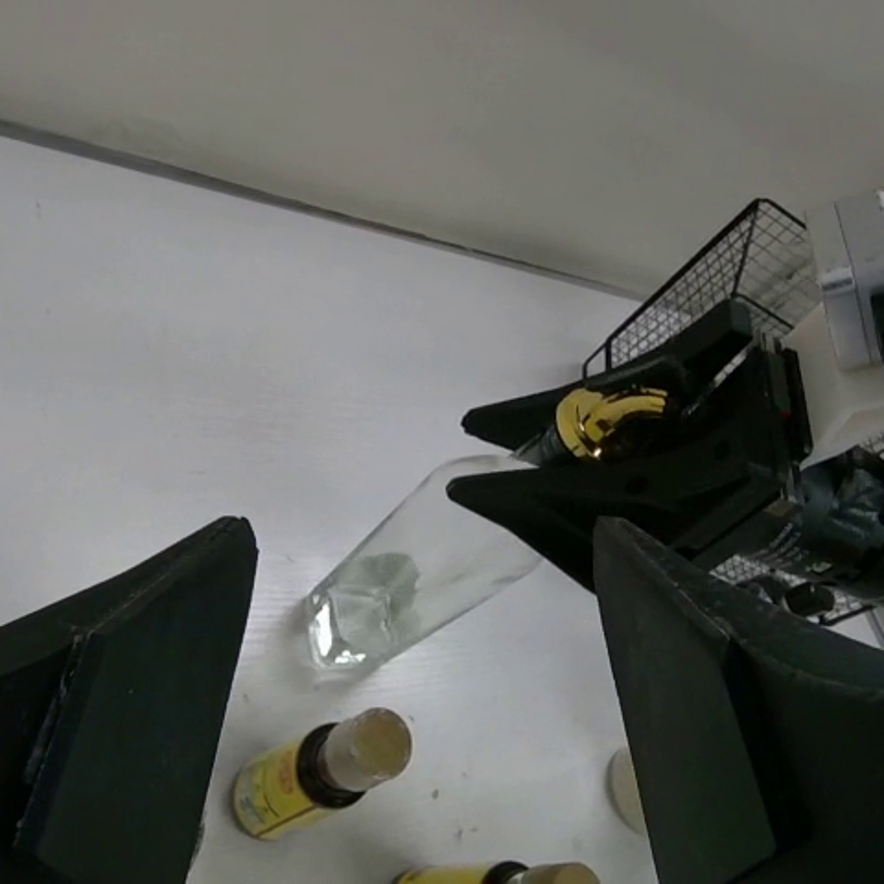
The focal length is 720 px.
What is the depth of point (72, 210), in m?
0.520
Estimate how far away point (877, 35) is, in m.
0.661
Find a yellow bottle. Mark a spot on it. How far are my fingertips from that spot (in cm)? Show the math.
Where the fingertips would meet: pixel (422, 530), depth ≈ 14.9 cm
Yellow bottle: pixel (317, 774), depth ≈ 30.7 cm
Ahead = object depth - fingertip depth = 30.7 - 14.9 = 15.8 cm
Right of the fingertips ≈ -5.1 cm
Down from the fingertips ≈ 12.2 cm
Distance = √(ahead² + right² + down²) = √(15.8² + (-5.1)² + 12.2²) = 20.6 cm
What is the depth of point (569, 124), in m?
0.666
